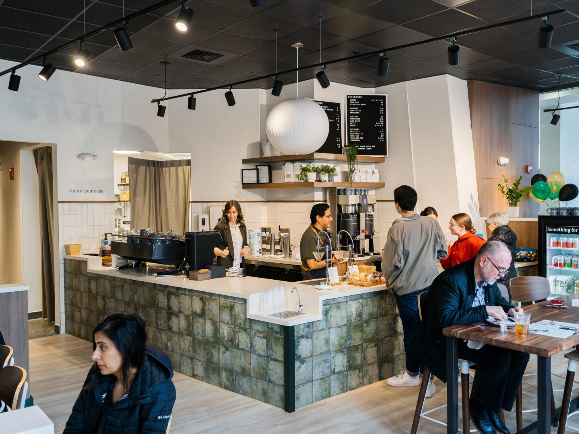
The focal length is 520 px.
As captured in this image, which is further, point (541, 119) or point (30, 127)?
point (541, 119)

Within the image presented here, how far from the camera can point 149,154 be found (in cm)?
762

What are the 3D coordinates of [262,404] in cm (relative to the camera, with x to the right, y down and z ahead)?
(-21, 145, 405)

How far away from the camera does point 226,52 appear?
18.6 feet

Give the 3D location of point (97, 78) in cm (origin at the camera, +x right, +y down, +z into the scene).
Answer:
(-246, -178, 672)

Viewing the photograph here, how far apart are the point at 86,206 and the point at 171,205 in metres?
1.36

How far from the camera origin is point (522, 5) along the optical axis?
435 centimetres

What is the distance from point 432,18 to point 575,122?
13.2 ft

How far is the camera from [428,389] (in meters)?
4.14

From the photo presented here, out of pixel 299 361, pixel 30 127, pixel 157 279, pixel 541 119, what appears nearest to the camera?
pixel 299 361

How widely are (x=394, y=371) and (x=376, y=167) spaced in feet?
11.1

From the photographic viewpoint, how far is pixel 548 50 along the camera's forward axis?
5653mm

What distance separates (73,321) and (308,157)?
3.55m

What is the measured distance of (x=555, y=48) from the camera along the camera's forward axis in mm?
5586

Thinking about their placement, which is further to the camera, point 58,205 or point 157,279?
point 58,205

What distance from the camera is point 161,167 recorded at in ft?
25.7

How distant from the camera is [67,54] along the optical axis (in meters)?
5.73

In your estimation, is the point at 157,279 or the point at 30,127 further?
the point at 30,127

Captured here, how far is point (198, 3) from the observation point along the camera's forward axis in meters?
4.29

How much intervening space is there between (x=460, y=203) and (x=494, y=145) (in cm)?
114

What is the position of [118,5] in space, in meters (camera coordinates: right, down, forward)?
(-1.42, -1.76, 4.35)

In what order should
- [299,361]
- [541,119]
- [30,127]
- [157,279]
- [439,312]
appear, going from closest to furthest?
[439,312]
[299,361]
[157,279]
[30,127]
[541,119]

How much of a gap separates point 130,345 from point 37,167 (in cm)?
571
